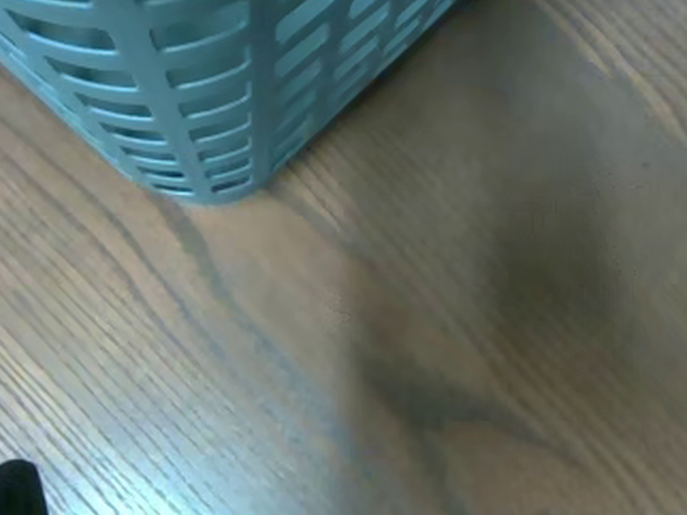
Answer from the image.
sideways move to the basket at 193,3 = left: 4 centimetres
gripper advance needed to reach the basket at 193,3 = 10 centimetres
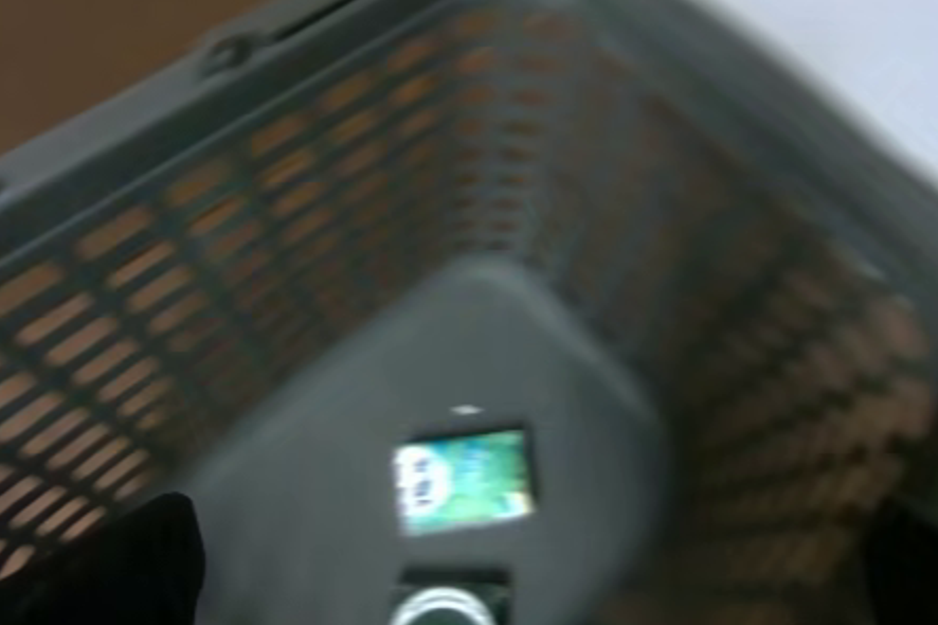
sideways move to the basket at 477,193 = left: 3 centimetres
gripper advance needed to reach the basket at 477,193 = 35 centimetres
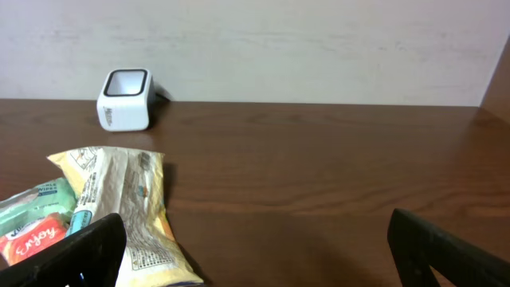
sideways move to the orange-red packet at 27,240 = left: 20 centimetres
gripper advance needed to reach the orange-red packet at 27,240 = 10 centimetres
